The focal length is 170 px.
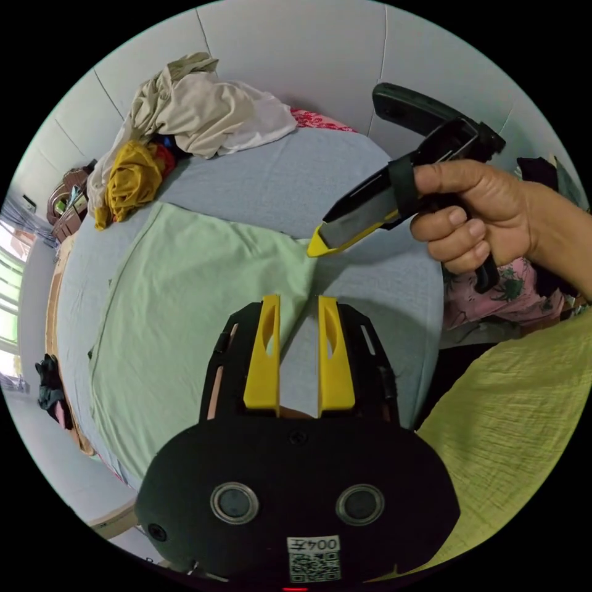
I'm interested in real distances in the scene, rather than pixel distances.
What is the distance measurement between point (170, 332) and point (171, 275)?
95 millimetres

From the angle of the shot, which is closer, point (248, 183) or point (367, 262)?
point (367, 262)

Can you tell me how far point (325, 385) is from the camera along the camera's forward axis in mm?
67

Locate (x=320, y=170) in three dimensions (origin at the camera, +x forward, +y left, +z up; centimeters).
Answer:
(29.1, -4.5, 26.6)

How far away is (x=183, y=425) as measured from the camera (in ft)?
0.62

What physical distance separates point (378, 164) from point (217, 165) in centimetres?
38.4

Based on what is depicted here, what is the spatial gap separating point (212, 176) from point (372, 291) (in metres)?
0.42

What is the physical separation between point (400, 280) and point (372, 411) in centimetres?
22.7

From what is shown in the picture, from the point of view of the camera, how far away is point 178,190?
0.31 meters

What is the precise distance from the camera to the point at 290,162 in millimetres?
303

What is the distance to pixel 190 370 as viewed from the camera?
0.688 ft

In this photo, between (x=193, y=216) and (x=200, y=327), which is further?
(x=193, y=216)

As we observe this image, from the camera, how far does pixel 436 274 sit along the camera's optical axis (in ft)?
0.77

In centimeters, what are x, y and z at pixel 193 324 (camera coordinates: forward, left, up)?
(22.5, 15.4, -3.2)

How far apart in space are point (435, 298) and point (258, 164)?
1.428 feet

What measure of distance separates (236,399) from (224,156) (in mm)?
519

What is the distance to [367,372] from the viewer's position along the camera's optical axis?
2.86 inches

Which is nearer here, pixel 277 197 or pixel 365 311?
pixel 365 311

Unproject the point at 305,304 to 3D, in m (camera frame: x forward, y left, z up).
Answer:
(0.230, -0.009, -0.003)

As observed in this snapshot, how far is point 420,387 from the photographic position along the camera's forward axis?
20.2 cm

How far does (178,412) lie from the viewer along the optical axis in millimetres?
195
